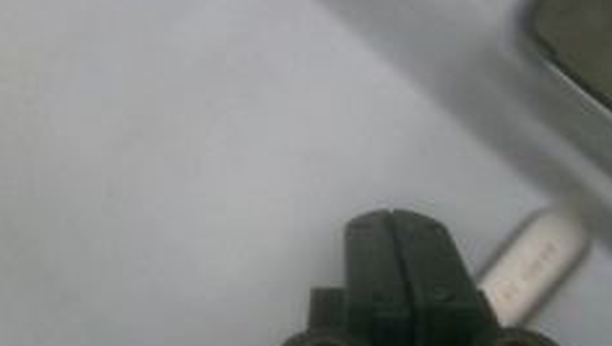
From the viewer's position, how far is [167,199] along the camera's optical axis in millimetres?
120

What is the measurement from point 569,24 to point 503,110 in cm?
2.1

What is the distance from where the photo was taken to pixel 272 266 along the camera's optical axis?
114mm

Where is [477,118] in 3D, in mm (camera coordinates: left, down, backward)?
(-37, -12, -119)

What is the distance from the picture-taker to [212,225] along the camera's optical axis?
11.7 cm

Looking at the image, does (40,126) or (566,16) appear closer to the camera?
(566,16)

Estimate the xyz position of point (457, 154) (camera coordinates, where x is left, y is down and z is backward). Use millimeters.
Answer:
(-32, -4, -117)

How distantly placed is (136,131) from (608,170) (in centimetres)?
10.0

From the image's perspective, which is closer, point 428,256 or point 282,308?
point 428,256

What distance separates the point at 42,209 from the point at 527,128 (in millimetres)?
103

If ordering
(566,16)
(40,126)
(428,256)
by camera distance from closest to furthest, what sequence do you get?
(428,256), (566,16), (40,126)

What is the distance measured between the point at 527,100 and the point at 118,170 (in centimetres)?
8.8

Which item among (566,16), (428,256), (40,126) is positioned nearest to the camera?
(428,256)

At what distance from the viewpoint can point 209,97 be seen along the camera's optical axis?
12.6 cm

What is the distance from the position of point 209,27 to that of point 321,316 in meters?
0.077

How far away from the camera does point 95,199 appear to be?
0.121 meters

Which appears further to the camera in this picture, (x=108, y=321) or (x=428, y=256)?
(x=108, y=321)

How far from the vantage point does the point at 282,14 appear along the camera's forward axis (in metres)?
0.131

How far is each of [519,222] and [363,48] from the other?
0.166 ft

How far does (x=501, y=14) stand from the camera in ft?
0.414

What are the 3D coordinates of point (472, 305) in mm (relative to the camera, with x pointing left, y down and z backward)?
(-22, 17, -71)

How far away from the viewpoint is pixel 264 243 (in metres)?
0.115

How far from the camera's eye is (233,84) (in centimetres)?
12.7
